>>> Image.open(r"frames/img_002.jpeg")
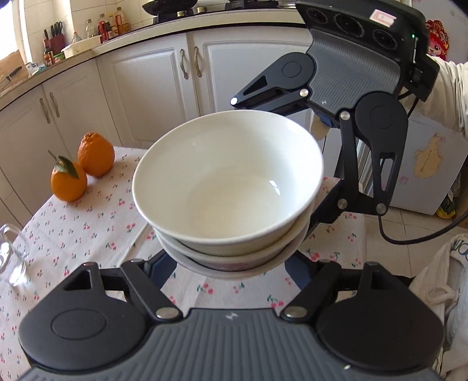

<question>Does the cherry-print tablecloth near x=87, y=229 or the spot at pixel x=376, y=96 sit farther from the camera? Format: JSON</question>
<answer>{"result": "cherry-print tablecloth near x=87, y=229"}</answer>
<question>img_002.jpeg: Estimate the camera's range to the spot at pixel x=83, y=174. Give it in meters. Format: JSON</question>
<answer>{"result_m": 0.345}</answer>
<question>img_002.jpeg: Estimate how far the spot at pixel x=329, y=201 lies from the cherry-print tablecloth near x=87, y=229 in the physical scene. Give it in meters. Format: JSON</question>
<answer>{"result_m": 0.344}</answer>
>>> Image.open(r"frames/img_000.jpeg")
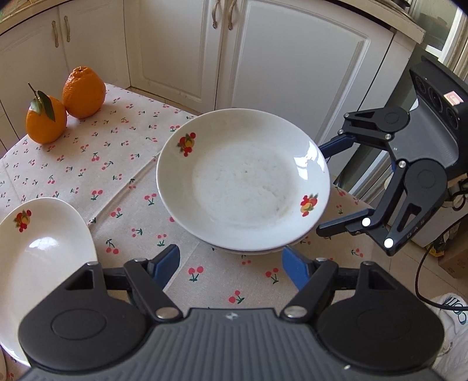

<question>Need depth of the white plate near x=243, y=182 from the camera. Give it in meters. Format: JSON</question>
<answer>{"result_m": 0.240}</answer>
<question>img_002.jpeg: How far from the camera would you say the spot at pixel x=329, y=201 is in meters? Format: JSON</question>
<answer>{"result_m": 0.133}</answer>
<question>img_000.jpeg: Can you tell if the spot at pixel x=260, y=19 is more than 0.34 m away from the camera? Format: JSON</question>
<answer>{"result": true}</answer>
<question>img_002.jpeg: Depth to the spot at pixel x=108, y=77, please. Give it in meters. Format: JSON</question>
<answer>{"result_m": 0.957}</answer>
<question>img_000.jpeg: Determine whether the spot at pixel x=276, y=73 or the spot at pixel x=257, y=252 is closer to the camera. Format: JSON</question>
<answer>{"result": "spot at pixel x=257, y=252"}</answer>
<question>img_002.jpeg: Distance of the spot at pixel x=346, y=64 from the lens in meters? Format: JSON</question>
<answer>{"result_m": 0.126}</answer>
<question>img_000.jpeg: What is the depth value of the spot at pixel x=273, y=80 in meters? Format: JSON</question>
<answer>{"result_m": 0.748}</answer>
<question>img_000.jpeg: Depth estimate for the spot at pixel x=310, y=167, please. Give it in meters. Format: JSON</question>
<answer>{"result_m": 0.228}</answer>
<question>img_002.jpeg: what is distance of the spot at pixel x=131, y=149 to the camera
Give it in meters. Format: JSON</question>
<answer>{"result_m": 0.462}</answer>
